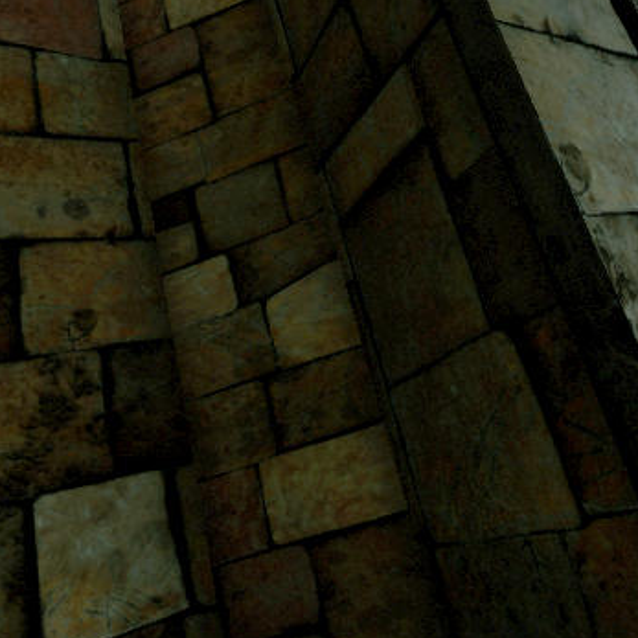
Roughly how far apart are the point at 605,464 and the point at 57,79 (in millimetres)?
2319

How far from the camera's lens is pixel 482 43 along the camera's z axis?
122cm

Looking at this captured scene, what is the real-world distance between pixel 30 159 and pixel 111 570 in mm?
1396

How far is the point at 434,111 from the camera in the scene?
1.48 m

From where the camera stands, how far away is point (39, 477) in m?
1.86

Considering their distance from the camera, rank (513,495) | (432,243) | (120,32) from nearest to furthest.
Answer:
(513,495), (432,243), (120,32)

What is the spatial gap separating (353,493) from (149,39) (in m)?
1.99

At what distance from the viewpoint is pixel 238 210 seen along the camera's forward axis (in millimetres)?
2170

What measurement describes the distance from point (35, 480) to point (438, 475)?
3.78 feet

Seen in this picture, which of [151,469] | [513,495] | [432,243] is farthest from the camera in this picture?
[151,469]

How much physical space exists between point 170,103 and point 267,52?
443mm

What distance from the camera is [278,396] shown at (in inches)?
77.9

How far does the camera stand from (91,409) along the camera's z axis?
1.98m

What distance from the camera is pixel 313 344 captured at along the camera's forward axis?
1.97 metres

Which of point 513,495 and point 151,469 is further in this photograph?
point 151,469

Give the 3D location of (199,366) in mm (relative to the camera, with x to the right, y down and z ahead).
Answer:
(-397, 155, 2100)

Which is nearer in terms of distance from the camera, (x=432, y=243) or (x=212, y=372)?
(x=432, y=243)

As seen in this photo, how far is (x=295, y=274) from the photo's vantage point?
204cm

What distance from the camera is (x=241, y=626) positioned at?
1883mm

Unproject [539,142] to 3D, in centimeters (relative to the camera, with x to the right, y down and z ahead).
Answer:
(46, -37, 114)

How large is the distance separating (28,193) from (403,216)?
1.33m

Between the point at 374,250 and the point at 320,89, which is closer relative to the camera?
the point at 374,250

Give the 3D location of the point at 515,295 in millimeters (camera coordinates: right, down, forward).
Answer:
(450, -55, 1296)
